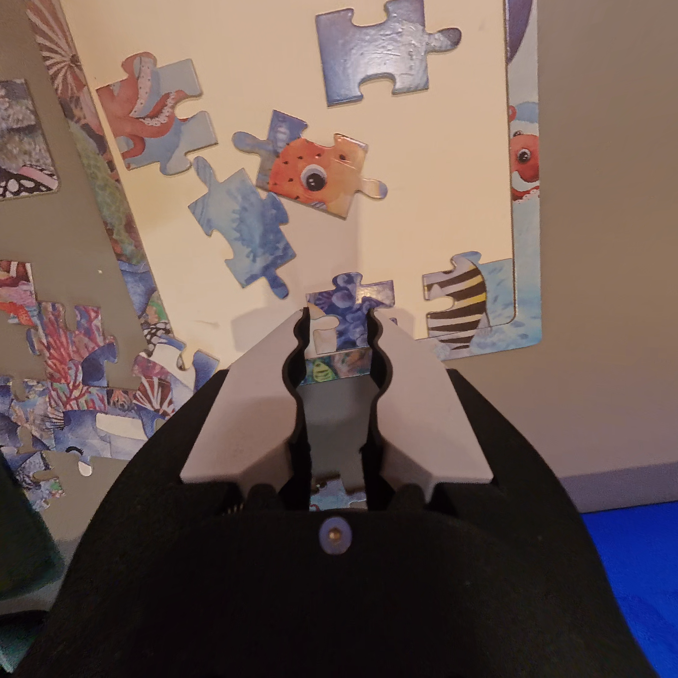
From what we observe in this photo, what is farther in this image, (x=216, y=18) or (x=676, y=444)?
(x=676, y=444)

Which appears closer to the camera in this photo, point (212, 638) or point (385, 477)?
point (212, 638)

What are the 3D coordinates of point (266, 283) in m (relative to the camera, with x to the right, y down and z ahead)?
(-0.039, -0.029, 0.151)

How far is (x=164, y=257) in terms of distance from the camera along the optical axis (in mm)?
148

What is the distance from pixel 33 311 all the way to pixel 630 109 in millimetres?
315

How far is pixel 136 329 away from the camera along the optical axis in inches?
6.21

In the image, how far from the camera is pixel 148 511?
56 mm

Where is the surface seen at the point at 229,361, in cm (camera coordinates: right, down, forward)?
(-6.2, 1.3, 16.2)

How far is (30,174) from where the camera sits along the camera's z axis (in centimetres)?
13.8

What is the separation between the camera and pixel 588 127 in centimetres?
13.3

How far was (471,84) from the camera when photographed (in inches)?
5.09

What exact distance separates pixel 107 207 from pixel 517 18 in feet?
0.681

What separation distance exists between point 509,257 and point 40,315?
0.253 m

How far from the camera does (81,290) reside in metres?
0.153

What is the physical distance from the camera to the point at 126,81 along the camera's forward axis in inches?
5.08

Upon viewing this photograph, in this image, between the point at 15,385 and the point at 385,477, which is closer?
the point at 385,477

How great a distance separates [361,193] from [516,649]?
153 millimetres

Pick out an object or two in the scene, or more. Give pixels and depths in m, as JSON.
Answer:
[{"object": "cream puzzle board", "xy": [422, 183], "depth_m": 0.139}]
